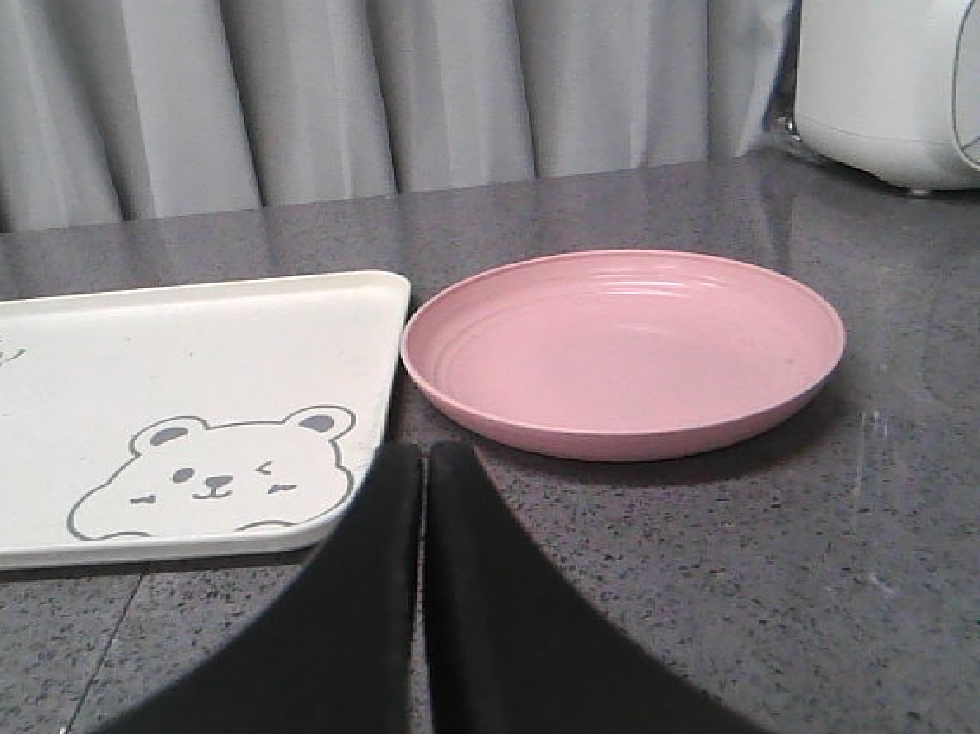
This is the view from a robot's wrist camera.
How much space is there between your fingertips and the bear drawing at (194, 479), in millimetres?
267 mm
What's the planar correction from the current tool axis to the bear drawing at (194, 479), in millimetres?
left: 97 mm and down: 133 mm
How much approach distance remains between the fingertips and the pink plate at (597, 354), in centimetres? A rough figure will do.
28 cm
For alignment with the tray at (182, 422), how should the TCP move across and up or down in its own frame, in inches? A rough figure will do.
left: 5 in and down: 5 in
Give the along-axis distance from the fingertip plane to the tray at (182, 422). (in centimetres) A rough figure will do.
26 cm
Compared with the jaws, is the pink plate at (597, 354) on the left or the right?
right
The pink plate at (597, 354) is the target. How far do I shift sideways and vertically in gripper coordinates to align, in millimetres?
right: 87 mm and down: 109 mm
